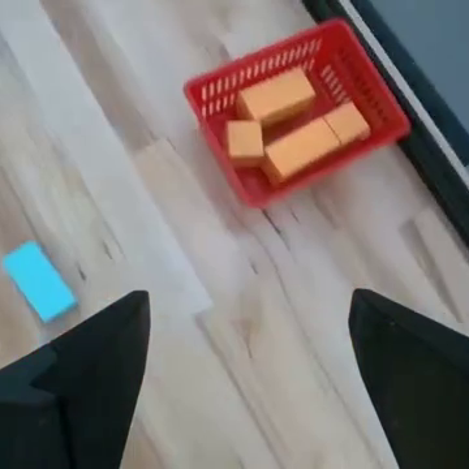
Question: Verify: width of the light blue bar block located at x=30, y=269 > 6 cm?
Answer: no

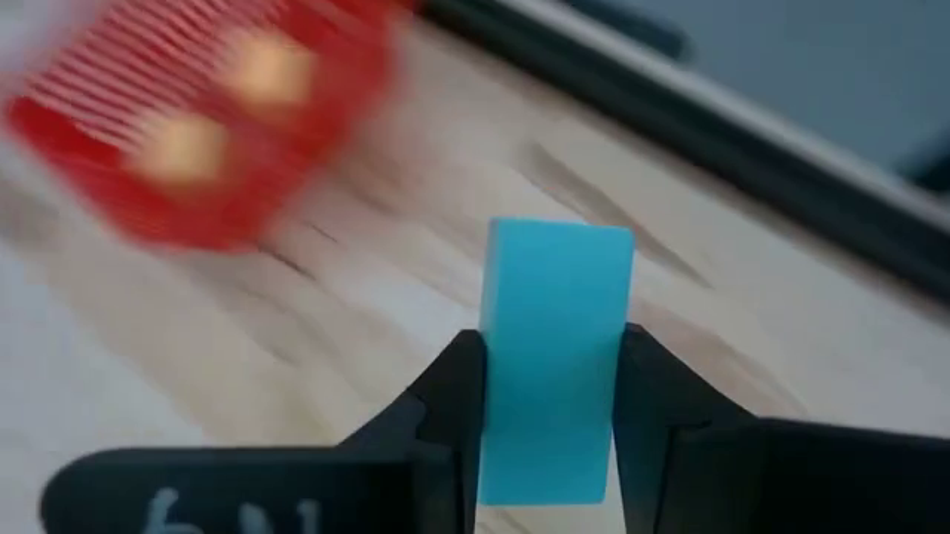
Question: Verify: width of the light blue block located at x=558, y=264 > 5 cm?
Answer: no

